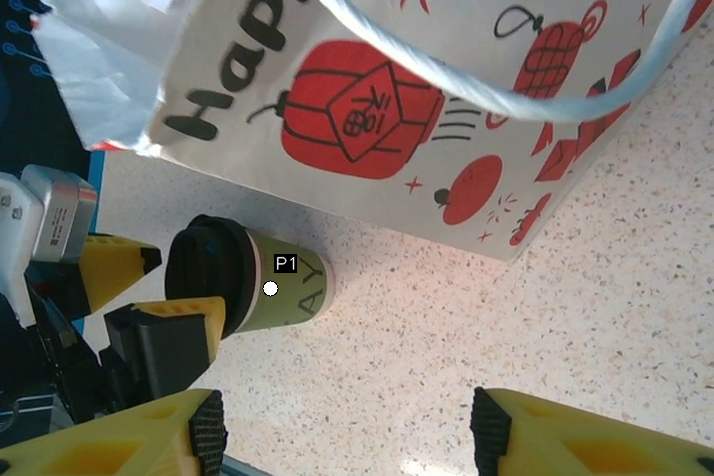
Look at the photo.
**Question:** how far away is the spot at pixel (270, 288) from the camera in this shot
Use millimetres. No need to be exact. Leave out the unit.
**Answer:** 324

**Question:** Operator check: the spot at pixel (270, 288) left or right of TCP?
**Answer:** left

